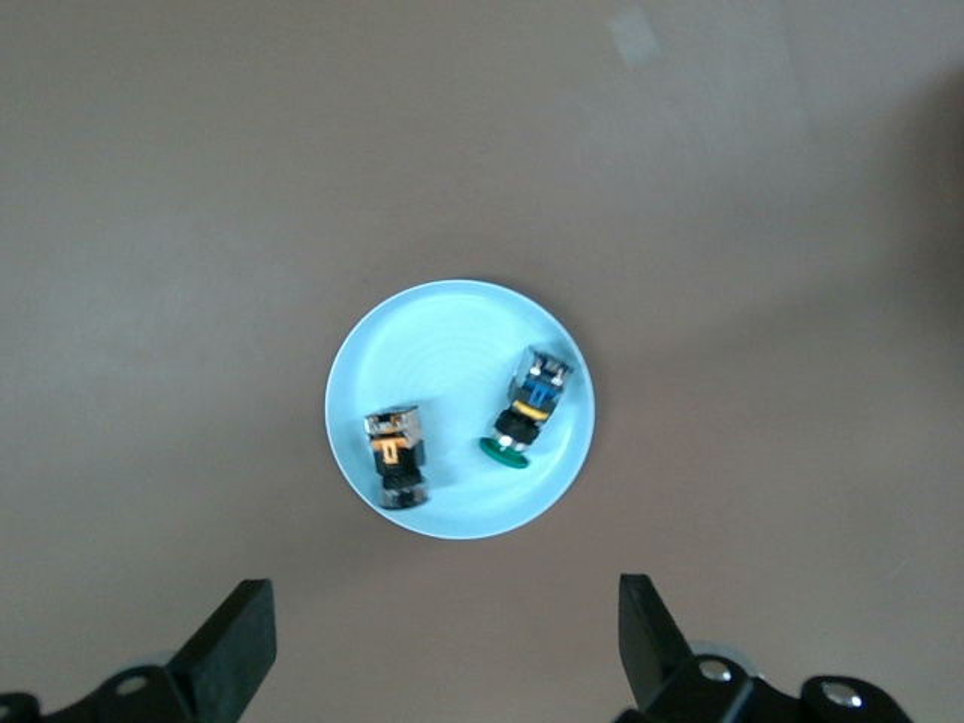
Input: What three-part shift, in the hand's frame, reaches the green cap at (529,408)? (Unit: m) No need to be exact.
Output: 0.04 m right; 0.02 m up; 0.22 m forward.
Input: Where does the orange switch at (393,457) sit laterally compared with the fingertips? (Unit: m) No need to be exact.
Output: 0.05 m left.
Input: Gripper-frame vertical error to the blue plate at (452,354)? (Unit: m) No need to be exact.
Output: 0.05 m up.
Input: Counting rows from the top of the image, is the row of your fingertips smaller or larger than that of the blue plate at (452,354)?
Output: Larger.
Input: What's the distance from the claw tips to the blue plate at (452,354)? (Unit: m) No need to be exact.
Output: 0.25 m.
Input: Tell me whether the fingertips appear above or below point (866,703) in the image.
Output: Above.
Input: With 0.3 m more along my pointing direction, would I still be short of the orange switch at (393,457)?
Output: No.
